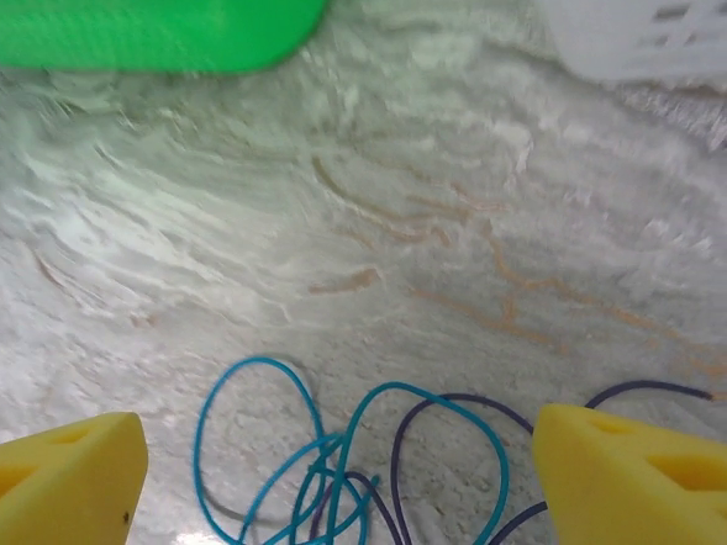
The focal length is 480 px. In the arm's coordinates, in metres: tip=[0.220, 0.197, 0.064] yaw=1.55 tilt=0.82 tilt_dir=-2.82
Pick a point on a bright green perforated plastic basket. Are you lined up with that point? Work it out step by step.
Bright green perforated plastic basket: at (132, 11)
Going straight down, the gripper lands at: (402, 422)
Offset right in the picture ≈ -0.063 m
Offset up in the picture ≈ 0.120 m
Picture right, in the arm's axes = (cos(yaw), sin(yaw)) = (cos(1.55), sin(1.55)) = (0.021, 1.000)
Picture up, in the arm's axes = (-sin(yaw), cos(yaw)) = (-1.000, 0.021)
Move = offset right · picture right + offset up · picture up = -0.063 · (0.021, 1.000) + 0.120 · (-1.000, 0.021) = (-0.121, -0.060) m
Target = tip + move = (0.220, 0.197) + (-0.121, -0.060) = (0.099, 0.137) m
Distance to move = √((-0.121)² + (-0.060)²) = 0.135 m
Lined up (within 0.02 m)? 0.135 ≥ 0.02, so no
